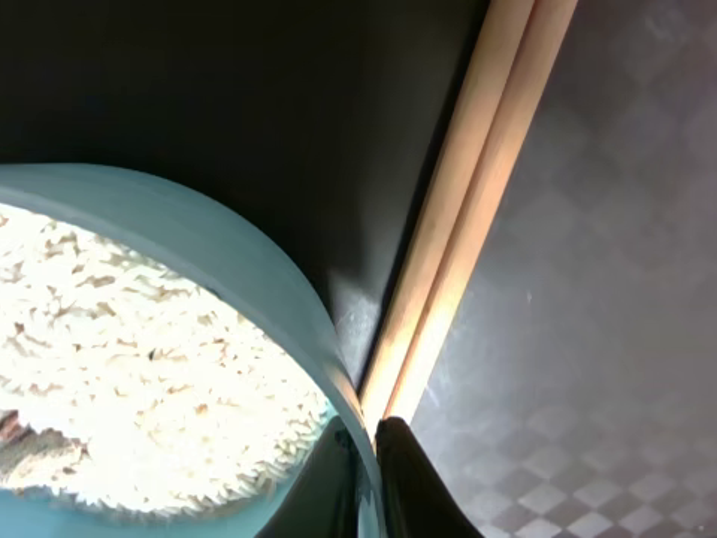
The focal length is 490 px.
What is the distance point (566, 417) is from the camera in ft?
0.446

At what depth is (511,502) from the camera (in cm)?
15.3

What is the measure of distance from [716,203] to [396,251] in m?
0.072

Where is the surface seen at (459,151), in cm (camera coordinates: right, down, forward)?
(2.0, -2.3, 9.7)

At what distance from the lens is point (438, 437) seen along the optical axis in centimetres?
13.7

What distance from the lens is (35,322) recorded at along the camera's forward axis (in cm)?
10.5

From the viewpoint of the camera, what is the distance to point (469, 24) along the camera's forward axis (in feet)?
0.287

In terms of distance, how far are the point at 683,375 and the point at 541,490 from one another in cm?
5.5

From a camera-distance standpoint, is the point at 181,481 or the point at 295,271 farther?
the point at 181,481

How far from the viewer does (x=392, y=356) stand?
4.75 inches

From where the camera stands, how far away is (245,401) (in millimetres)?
118

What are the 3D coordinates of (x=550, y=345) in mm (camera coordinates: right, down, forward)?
(49, 20, 123)

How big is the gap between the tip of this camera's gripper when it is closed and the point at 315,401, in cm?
2.5

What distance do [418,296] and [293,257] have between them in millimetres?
30

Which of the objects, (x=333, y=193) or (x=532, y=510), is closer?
(x=333, y=193)

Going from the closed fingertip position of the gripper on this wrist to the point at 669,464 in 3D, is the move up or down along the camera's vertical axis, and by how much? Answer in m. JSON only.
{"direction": "down", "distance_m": 0.027}

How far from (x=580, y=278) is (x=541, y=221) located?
1.9 cm

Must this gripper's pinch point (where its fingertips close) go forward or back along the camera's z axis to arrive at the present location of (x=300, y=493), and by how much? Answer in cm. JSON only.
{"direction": "back", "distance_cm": 3.0}

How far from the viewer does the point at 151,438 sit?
0.122 metres

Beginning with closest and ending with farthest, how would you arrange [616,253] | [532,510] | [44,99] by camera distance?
1. [44,99]
2. [616,253]
3. [532,510]

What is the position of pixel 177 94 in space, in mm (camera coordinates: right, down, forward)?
(-34, -33, 91)

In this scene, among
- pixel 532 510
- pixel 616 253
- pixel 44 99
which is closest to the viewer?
pixel 44 99

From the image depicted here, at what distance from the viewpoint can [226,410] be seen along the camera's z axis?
119mm

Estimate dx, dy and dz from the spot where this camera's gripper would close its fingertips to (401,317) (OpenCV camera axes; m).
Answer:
(0.010, -0.022, 0.020)

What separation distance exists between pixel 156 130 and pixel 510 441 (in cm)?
12.2

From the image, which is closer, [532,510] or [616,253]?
[616,253]

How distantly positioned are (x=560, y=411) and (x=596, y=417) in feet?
0.037
